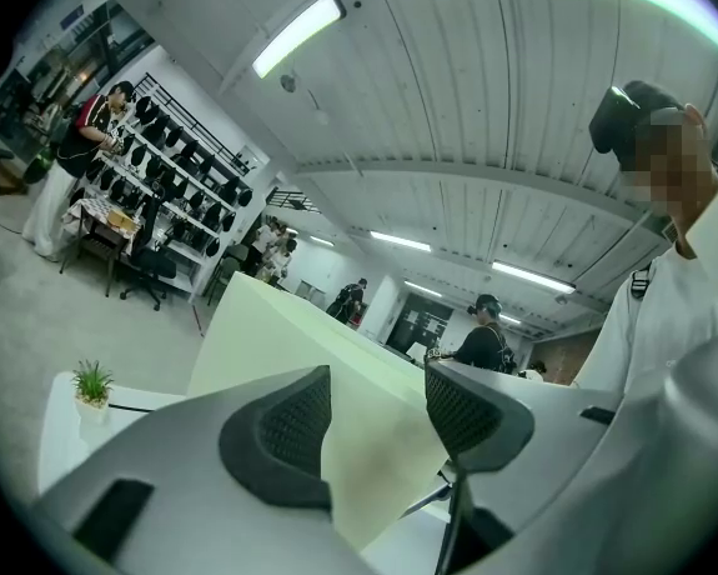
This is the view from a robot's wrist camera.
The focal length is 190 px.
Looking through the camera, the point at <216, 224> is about 7 ft away.
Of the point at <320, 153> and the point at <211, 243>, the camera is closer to the point at <211, 243>.
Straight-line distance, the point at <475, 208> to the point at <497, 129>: 4 ft.
